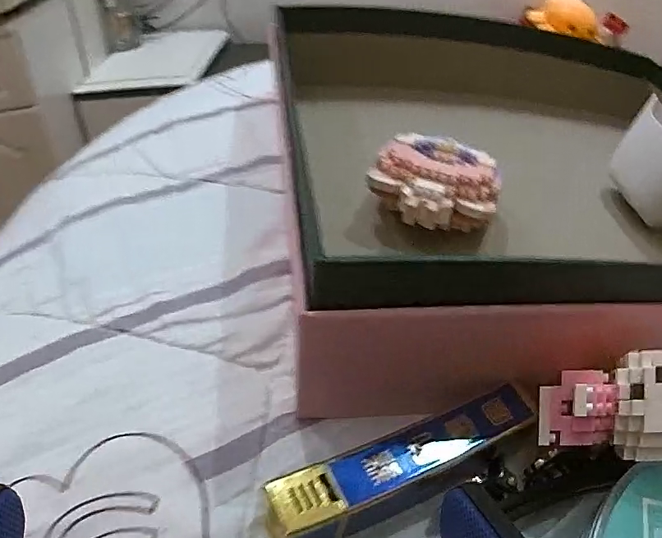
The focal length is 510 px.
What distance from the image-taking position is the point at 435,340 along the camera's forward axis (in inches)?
5.00

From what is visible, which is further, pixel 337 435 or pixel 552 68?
pixel 552 68

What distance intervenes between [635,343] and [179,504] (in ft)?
0.473

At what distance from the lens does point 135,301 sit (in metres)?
0.169

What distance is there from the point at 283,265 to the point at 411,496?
0.100 m

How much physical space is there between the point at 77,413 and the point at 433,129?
0.756 feet

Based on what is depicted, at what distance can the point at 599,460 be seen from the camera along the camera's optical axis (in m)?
0.130

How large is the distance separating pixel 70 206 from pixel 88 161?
0.045 metres

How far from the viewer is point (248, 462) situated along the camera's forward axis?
0.130 meters

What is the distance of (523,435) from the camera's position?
0.431 ft

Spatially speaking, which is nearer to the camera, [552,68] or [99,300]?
[99,300]

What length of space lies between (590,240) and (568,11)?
1.123 meters

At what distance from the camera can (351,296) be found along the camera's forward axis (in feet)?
0.383

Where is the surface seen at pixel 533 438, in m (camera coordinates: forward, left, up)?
(0.132, -0.060, -0.045)

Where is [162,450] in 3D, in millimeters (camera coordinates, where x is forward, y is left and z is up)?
(129, 46, -50)

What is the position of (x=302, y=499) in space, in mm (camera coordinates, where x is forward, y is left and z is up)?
(108, 5, -53)

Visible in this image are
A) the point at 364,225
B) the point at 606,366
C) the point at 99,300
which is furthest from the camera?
the point at 364,225

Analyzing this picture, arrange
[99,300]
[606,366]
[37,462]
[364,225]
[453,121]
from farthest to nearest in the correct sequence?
1. [453,121]
2. [364,225]
3. [99,300]
4. [606,366]
5. [37,462]

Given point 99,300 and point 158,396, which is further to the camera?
point 99,300

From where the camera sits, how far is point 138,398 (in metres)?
0.140

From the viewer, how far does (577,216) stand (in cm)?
22.7

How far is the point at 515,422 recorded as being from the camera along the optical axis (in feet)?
0.421

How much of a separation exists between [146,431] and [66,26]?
3.808ft
